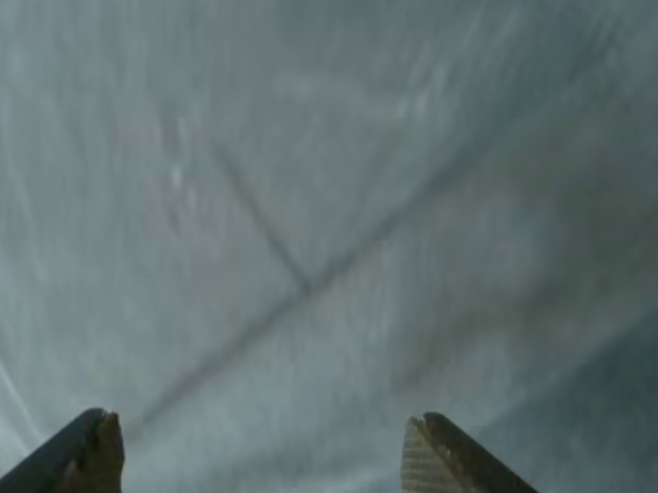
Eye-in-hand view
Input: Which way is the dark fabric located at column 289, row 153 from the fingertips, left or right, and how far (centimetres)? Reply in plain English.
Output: The left/right displacement of the dark fabric located at column 289, row 153 relative to the tool tip is 0.8 centimetres right.
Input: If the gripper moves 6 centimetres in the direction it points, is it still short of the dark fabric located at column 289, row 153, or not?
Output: Yes.
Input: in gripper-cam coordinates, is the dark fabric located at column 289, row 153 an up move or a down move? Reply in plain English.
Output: Aiming the end effector at the dark fabric located at column 289, row 153 requires, in the camera image, a move up.
